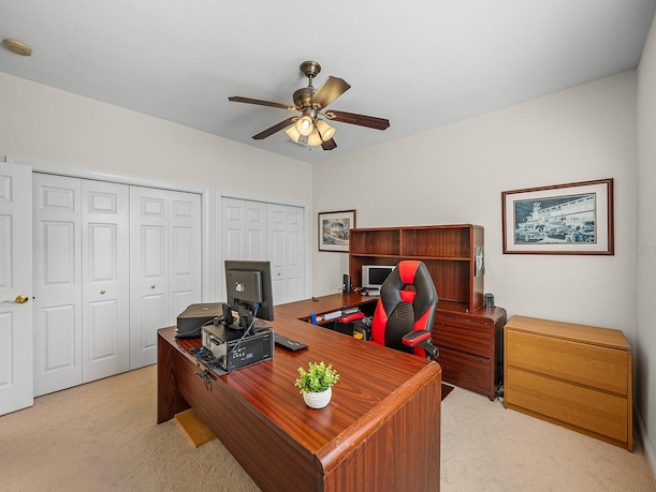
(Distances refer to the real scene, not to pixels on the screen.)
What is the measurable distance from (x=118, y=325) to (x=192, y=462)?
1.89 metres

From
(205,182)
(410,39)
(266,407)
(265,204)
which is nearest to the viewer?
(266,407)

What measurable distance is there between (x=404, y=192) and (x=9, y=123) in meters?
3.90

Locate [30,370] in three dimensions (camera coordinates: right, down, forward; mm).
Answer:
(-2502, 1048, 2395)

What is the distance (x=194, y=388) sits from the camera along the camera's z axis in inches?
75.6

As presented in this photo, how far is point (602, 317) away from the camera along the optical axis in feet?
7.77

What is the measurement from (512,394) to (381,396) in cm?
190

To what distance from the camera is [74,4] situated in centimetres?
171

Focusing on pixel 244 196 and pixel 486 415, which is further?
pixel 244 196

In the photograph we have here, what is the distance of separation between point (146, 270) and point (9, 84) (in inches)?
75.6

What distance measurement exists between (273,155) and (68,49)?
8.17 ft

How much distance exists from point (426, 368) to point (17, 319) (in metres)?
3.18

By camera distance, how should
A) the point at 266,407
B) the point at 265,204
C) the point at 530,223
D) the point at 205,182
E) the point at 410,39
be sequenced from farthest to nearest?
the point at 265,204 > the point at 205,182 > the point at 530,223 > the point at 410,39 > the point at 266,407

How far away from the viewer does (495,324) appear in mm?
2532

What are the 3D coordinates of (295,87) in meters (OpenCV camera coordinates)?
(-0.28, -1.40, 2.54)

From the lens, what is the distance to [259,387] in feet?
4.09

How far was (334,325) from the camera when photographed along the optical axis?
3.12 m

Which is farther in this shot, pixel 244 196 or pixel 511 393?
pixel 244 196

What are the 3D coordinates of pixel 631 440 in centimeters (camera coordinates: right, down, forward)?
(201, 128, 187)

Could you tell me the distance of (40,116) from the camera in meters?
2.55

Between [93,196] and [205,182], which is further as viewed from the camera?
[205,182]

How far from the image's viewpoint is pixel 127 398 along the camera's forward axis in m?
2.56

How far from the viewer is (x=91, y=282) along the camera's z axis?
2854 millimetres
